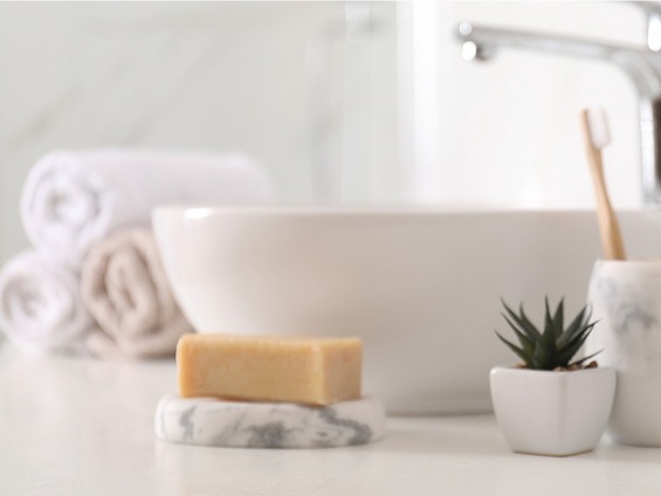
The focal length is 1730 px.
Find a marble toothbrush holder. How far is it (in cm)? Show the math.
Pixel: (646, 342)
Endpoints: (641, 445), (648, 262)
Apparent size = sqrt((648 - 641)**2 + (445 - 262)**2) = 183 px
Actual size ~ 10.6 cm
Depth = focal length * actual size / apparent size = 1730 * 10.6 / 183 = 100.2 cm
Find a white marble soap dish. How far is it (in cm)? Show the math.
Pixel: (268, 422)
Endpoints: (156, 422), (385, 425)
Apparent size = sqrt((385 - 156)**2 + (425 - 422)**2) = 229 px
Actual size ~ 13.7 cm
Depth = focal length * actual size / apparent size = 1730 * 13.7 / 229 = 103.5 cm
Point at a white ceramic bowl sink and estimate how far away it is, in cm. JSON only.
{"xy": [392, 282], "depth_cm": 108.9}
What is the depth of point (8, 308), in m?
1.57
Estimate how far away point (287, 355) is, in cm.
102.4
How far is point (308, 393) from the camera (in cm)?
102.5
